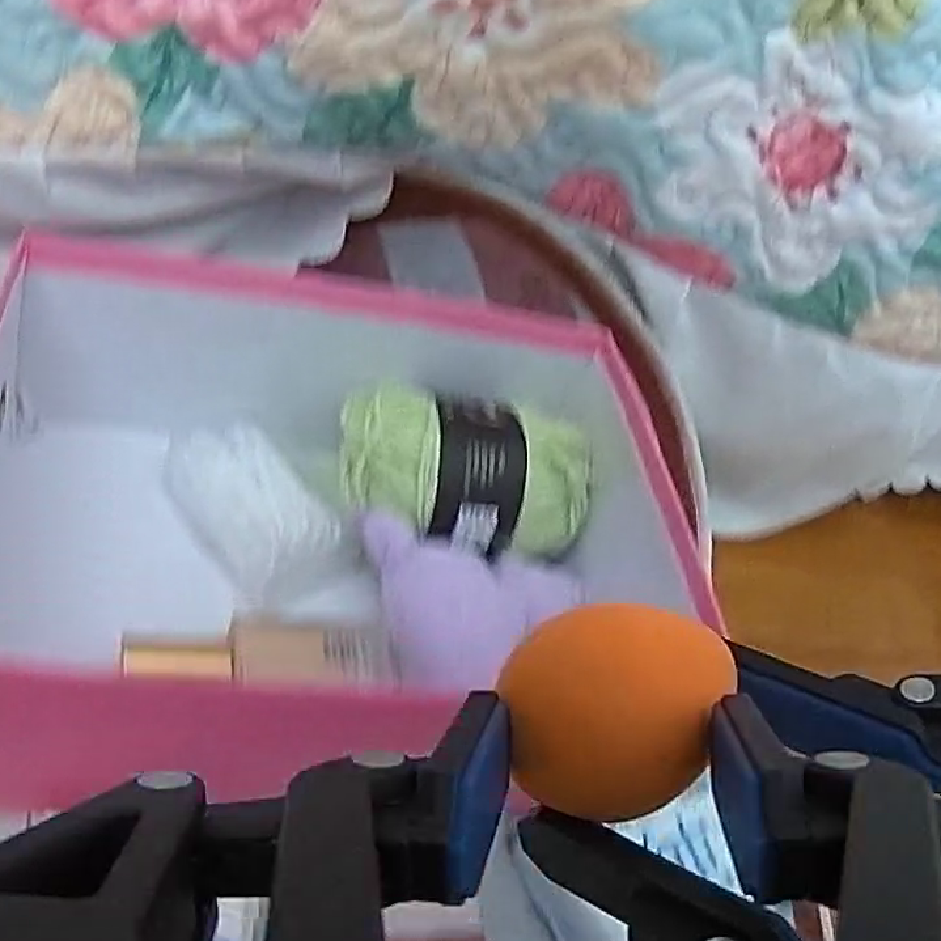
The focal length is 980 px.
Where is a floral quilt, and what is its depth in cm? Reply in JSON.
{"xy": [924, 16], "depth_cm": 36.1}
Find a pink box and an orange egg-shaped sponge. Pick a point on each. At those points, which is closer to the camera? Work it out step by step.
Pink box: at (110, 352), depth ≈ 39.8 cm
Orange egg-shaped sponge: at (611, 695), depth ≈ 14.6 cm
Compare the depths: 14.6 < 39.8
Answer: orange egg-shaped sponge
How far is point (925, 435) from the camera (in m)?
0.569
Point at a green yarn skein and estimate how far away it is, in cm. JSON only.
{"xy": [386, 423], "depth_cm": 42.8}
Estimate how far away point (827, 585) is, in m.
0.620
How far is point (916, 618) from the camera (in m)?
0.643
